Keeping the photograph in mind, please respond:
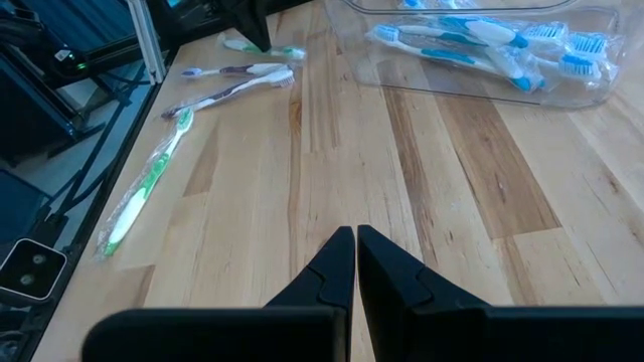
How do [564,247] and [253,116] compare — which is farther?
[253,116]

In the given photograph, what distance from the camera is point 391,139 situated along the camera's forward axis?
0.938 feet

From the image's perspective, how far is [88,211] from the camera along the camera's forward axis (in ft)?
1.129

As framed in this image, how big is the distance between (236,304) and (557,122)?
276mm

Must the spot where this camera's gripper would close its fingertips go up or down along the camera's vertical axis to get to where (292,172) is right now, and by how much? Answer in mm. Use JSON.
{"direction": "up", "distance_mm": 26}

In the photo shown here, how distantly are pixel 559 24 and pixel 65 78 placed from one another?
0.755m

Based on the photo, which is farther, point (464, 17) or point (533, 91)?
point (464, 17)

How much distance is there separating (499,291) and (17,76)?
2.808 metres

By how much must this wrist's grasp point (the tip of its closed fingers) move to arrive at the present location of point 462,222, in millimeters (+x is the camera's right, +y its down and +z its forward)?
(80, 10, 112)

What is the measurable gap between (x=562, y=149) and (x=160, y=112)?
0.451 m

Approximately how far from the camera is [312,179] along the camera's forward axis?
284mm

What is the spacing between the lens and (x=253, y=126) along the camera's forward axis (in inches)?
14.05

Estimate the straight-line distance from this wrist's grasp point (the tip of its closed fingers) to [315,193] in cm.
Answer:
16.7

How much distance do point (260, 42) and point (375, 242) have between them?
40.9cm

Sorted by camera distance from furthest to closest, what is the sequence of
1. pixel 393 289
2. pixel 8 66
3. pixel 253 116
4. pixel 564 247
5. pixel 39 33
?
pixel 8 66 → pixel 39 33 → pixel 253 116 → pixel 564 247 → pixel 393 289

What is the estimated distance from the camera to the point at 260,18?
16.24 inches

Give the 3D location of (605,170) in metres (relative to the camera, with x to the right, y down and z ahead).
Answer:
(0.183, -0.007, 0.213)

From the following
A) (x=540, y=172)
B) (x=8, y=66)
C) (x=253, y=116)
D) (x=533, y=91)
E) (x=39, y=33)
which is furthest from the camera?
(x=8, y=66)

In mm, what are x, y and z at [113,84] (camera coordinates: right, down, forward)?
(-1693, -757, 2534)

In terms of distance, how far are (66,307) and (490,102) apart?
405mm

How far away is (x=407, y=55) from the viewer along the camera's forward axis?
0.350 m

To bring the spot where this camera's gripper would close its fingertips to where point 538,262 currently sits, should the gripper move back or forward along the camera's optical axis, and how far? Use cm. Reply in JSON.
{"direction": "forward", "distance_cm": 8.2}

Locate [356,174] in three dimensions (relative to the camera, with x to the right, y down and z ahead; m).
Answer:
(0.024, -0.006, 0.273)

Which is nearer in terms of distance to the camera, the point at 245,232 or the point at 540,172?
the point at 540,172

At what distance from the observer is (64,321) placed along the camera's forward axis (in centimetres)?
26.9

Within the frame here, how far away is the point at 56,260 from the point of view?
288mm

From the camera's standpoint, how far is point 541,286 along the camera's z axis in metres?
0.184
